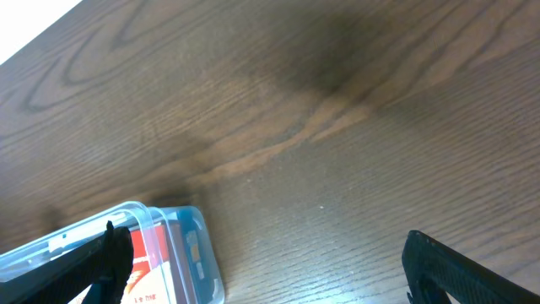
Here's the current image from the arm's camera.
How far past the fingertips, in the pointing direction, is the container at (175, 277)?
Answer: 10.4 cm
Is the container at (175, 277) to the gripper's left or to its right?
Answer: Left
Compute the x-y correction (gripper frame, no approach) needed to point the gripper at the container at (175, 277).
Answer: Left by 8.4 cm, down by 13.5 cm
